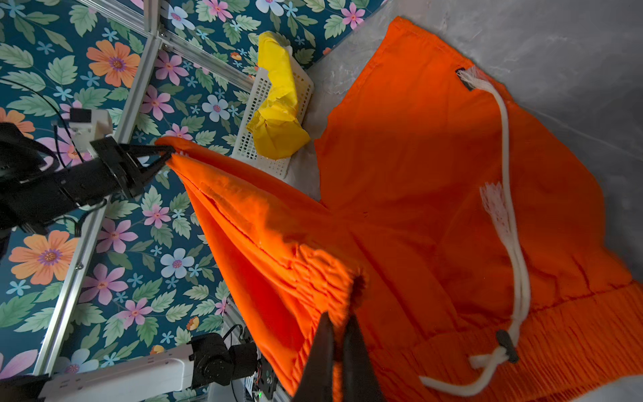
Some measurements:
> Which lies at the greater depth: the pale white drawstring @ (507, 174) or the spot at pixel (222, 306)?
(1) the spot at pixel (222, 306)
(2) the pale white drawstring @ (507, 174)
(1)
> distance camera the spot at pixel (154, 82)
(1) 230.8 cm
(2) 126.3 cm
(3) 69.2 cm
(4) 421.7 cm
(3)
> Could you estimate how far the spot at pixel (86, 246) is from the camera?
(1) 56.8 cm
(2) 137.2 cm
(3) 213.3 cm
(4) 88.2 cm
(1)
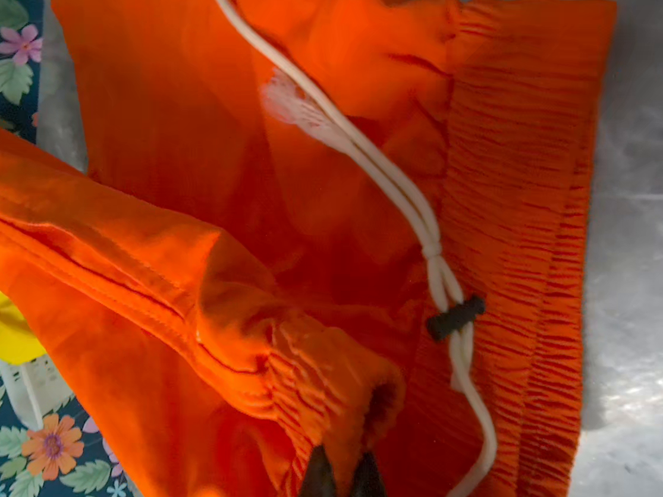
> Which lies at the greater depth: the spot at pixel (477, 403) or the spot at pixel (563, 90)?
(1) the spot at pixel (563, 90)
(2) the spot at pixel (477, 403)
(2)
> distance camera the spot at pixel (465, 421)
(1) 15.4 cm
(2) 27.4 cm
(1)
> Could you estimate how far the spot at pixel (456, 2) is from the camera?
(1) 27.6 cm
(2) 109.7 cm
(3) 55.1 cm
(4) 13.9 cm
(4)
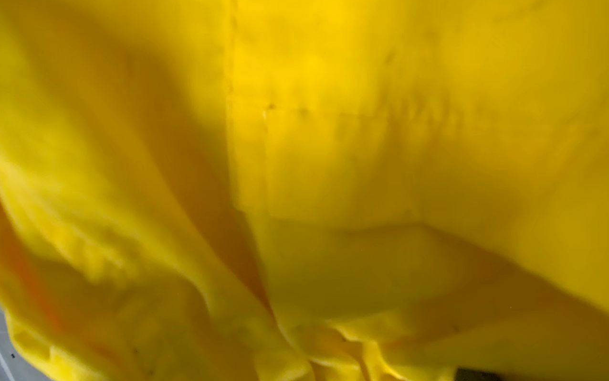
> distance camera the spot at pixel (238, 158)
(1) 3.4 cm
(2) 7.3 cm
(2)
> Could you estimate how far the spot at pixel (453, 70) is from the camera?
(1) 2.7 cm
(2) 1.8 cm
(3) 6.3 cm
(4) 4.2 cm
(3)
